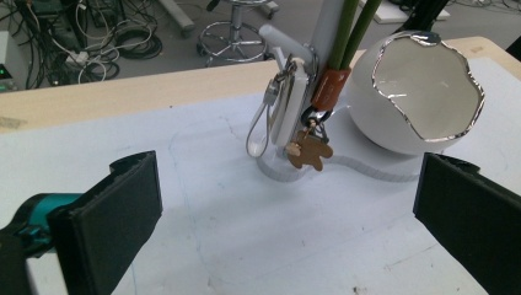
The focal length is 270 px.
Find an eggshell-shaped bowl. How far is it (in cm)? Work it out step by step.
Position in the image: (417, 95)
Edge pixels: (361, 129), (465, 60)
Span in the image = √((465 - 361)² + (129 - 60)²) = 125 px
Actual span ≈ 14.1 cm
Distance = focal length × actual span / span in the image = 270 × 14.1 / 125 = 30.5 cm
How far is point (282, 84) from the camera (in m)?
0.195
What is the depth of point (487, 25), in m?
2.177
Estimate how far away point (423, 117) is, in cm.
31.9
